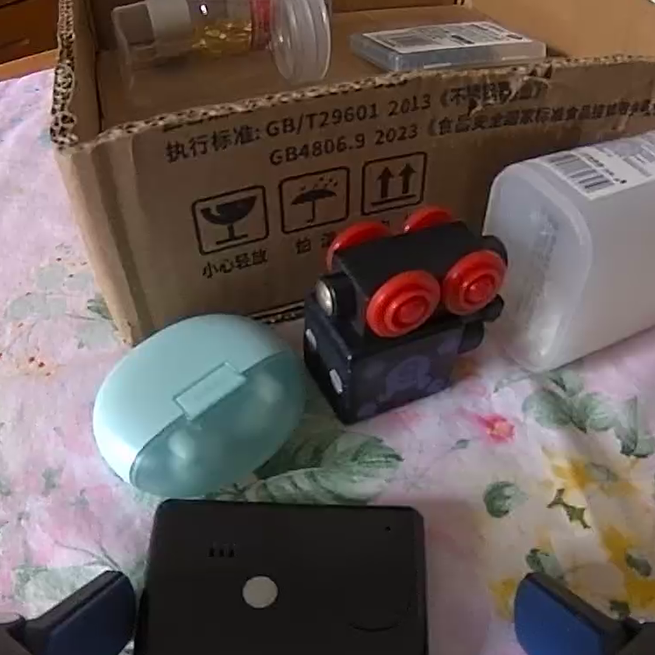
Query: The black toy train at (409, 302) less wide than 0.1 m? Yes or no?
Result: Yes
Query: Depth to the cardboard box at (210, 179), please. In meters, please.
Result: 0.155 m
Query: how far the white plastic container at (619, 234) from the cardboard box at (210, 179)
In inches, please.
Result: 4.2 in
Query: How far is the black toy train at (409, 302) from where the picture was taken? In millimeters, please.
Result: 151 mm
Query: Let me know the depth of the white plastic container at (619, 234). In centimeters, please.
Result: 15.5 cm
